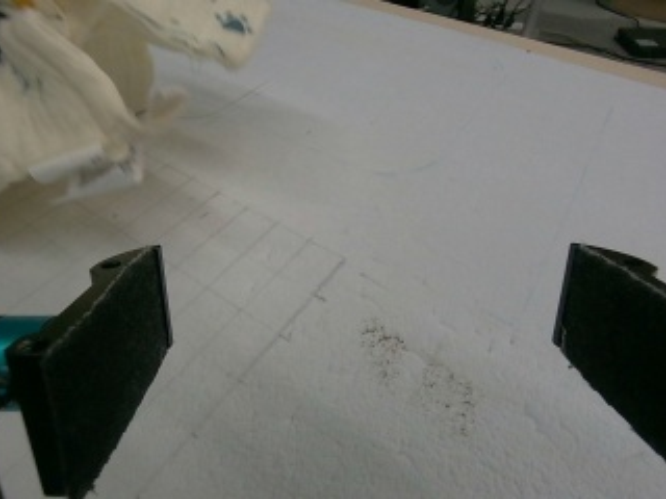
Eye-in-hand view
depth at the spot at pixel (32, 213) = 21.7 centimeters
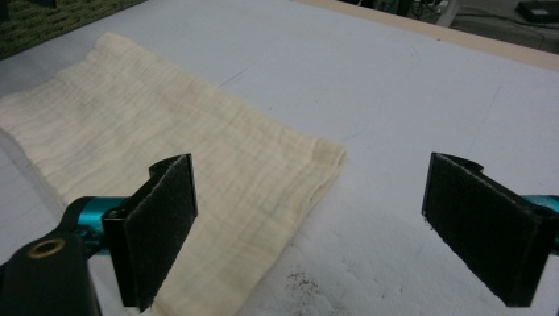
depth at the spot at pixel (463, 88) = 24.7 centimeters
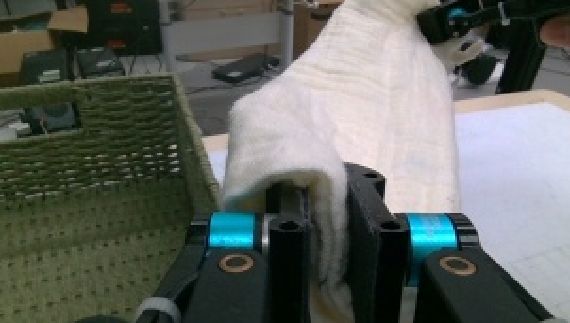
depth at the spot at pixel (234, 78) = 233.8 centimeters
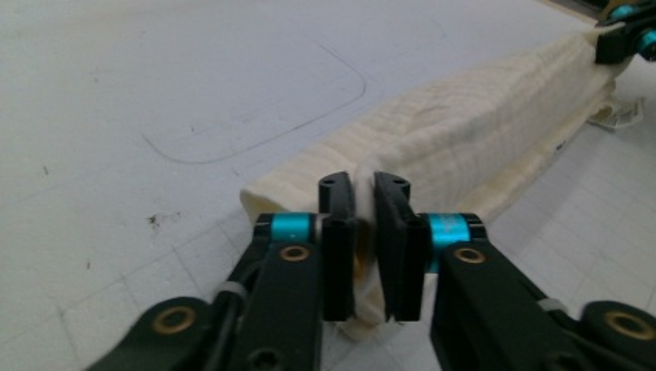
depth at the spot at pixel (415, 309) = 7.9 centimeters
